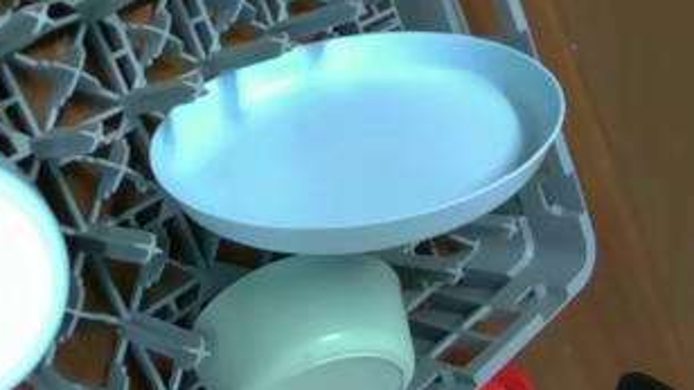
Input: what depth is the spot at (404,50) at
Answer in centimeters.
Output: Approximately 38.9 cm
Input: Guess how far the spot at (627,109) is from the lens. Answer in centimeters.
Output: Approximately 64.8 cm
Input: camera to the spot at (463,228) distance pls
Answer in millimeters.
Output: Approximately 549 mm
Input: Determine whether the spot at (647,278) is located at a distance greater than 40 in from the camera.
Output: Nope
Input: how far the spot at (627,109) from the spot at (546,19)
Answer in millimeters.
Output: Approximately 105 mm
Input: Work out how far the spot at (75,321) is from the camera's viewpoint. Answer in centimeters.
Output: Approximately 35.9 cm
